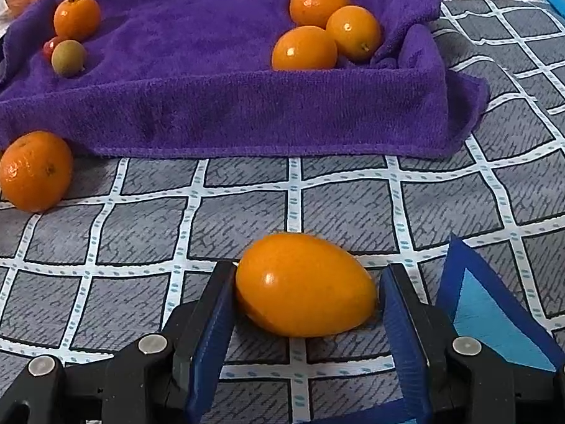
closer to viewer the oval kumquat seen at (306, 285) vs the purple towel seen at (204, 100) - the oval kumquat
the oval kumquat seen at (306, 285) real width - 4.1 cm
